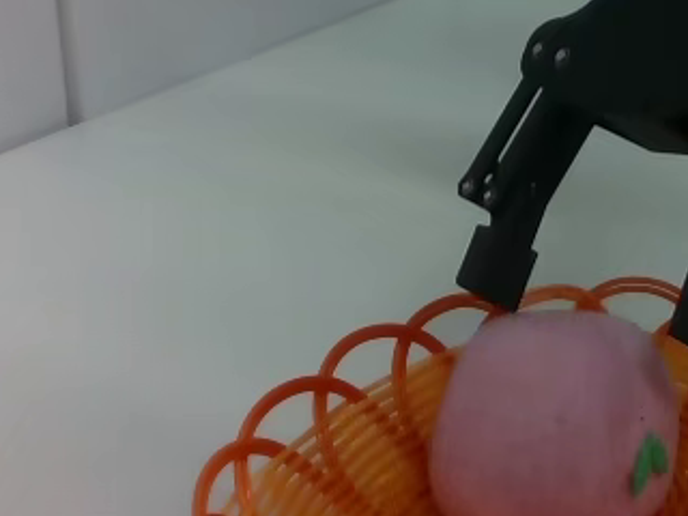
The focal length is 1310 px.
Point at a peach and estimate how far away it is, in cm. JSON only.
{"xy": [555, 437], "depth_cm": 29.4}
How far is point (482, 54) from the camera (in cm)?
73.5
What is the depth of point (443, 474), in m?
0.305
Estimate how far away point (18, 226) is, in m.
0.507
